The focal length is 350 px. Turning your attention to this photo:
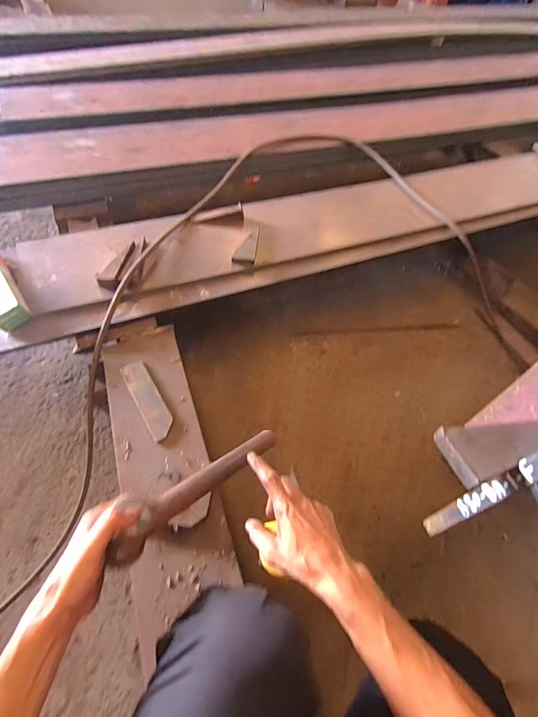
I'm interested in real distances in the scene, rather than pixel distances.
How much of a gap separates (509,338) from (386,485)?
0.856 meters

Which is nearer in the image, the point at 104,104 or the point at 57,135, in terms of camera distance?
the point at 57,135

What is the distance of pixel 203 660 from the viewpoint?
0.992ft

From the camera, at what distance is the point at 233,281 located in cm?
112.0

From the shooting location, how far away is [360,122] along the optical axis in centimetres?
219.8

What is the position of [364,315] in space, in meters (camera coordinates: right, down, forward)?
(0.463, -0.208, 1.723)

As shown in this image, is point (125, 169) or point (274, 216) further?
point (125, 169)

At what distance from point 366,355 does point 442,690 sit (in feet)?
4.197

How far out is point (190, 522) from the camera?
0.716 m

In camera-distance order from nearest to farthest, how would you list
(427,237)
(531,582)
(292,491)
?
(292,491), (531,582), (427,237)

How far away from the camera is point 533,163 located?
200.4cm

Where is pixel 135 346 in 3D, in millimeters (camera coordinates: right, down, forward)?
(-386, -36, 1023)

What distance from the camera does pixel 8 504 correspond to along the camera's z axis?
1.079 metres

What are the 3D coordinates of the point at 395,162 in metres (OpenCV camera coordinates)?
(0.857, -1.326, 2.398)

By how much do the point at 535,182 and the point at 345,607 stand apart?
100.17 inches

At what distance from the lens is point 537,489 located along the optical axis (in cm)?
34.5

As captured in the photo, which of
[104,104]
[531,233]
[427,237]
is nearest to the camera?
[427,237]

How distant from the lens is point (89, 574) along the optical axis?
0.346 metres

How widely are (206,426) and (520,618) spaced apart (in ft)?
3.586

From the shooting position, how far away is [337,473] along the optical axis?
1229 mm

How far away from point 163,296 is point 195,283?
4.29 inches

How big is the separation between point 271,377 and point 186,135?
144.6 cm

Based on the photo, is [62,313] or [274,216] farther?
[274,216]
